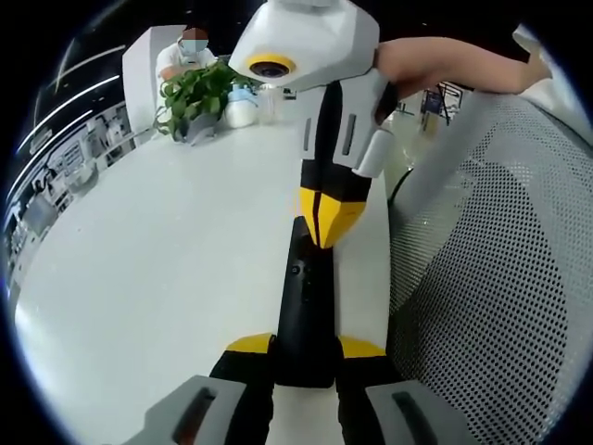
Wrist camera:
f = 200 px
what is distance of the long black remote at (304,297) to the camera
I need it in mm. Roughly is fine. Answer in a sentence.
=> Along the camera's viewing axis, the long black remote at (304,297) is 141 mm out.
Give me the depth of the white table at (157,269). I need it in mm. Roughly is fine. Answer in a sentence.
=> Measured from the camera, the white table at (157,269) is 165 mm away.
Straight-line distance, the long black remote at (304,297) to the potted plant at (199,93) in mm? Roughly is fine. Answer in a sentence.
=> The long black remote at (304,297) and the potted plant at (199,93) sit about 675 mm from each other.
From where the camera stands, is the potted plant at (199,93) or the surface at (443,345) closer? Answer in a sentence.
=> Of the surface at (443,345) and the potted plant at (199,93), the one nearer the lens is the surface at (443,345).
